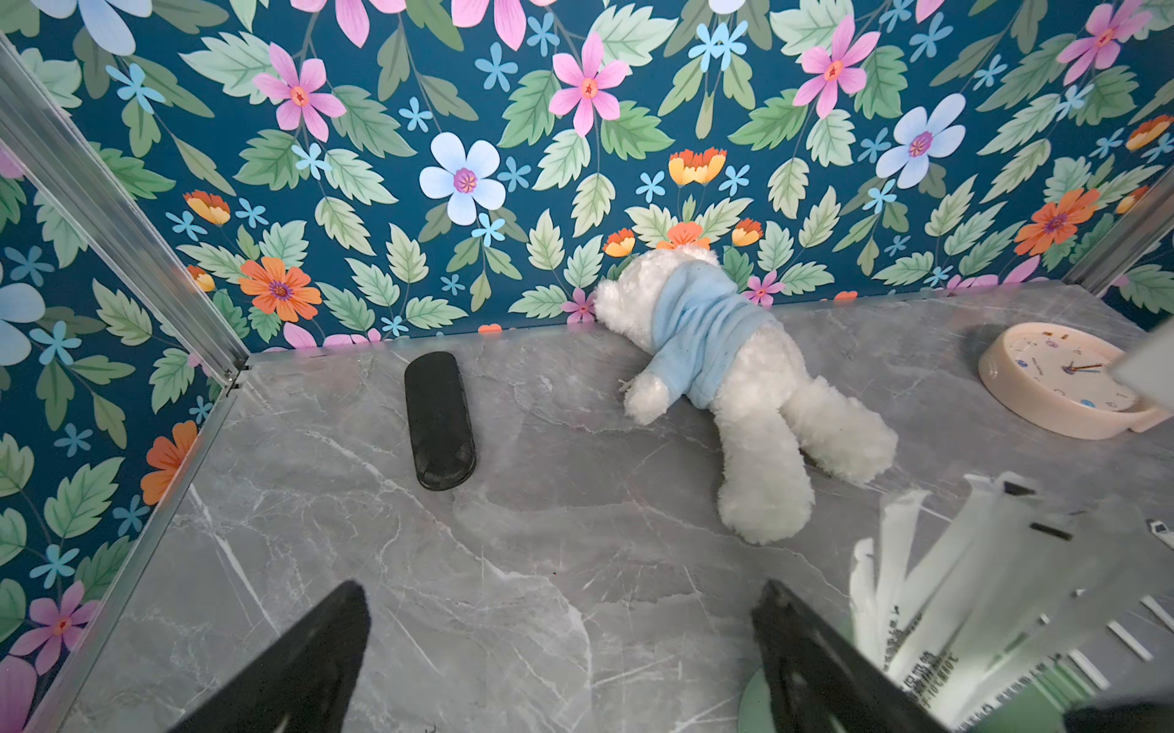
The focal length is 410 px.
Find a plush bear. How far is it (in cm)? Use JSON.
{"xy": [730, 380], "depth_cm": 37.2}
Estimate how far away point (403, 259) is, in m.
0.476
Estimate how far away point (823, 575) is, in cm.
34.0
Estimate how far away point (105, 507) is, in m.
0.402
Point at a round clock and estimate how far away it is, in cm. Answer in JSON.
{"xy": [1054, 386], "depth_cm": 41.3}
